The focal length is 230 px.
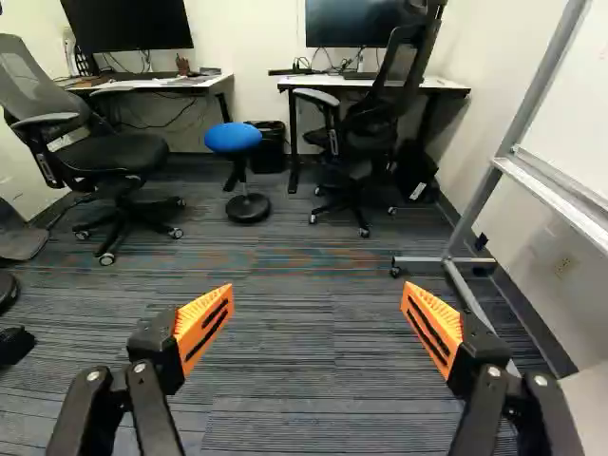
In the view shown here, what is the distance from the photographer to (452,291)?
46.94 inches

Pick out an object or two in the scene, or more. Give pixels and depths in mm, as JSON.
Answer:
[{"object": "grey chair", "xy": [105, 152], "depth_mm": 1164}, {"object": "black chair", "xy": [351, 132], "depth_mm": 1211}, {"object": "blue stool", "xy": [232, 138], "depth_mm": 1215}, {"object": "bin", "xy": [268, 146], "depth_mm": 2030}]

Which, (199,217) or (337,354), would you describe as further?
(199,217)

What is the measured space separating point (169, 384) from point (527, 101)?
110.4 centimetres

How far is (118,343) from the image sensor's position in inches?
38.61

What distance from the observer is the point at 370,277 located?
4.134ft

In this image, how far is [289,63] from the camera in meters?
1.766

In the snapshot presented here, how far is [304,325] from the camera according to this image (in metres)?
1.053

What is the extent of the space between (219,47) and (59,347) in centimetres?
210.4

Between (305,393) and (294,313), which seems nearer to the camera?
(305,393)

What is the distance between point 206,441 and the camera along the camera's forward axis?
2.441 ft

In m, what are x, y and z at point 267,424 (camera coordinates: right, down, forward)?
(-0.154, 0.648, 0.782)

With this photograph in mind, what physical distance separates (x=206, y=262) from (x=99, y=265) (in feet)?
2.023

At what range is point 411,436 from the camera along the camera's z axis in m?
0.755

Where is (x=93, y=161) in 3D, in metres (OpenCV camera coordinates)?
(-1.061, -0.374, 1.090)

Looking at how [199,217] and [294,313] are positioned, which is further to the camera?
[199,217]

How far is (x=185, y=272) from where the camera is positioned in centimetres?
128.3

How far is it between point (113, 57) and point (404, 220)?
259.6 centimetres
